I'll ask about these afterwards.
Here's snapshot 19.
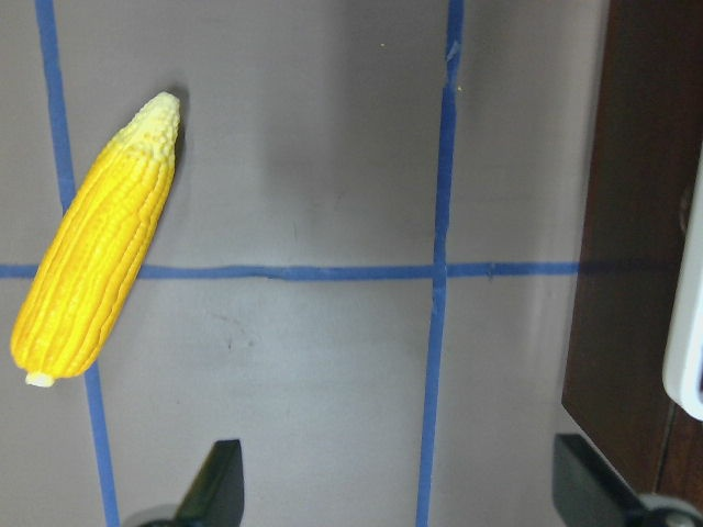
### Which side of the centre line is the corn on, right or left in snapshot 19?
left

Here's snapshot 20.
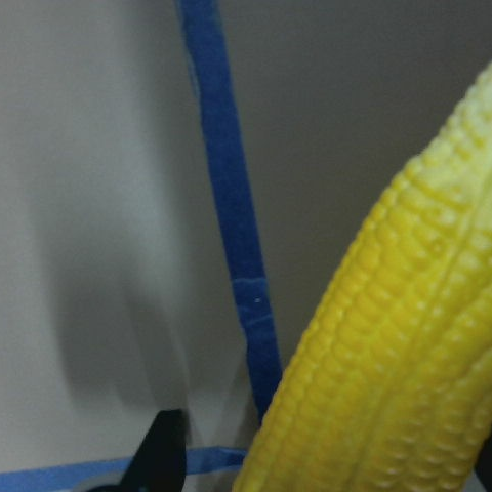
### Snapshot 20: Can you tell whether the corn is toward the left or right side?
right

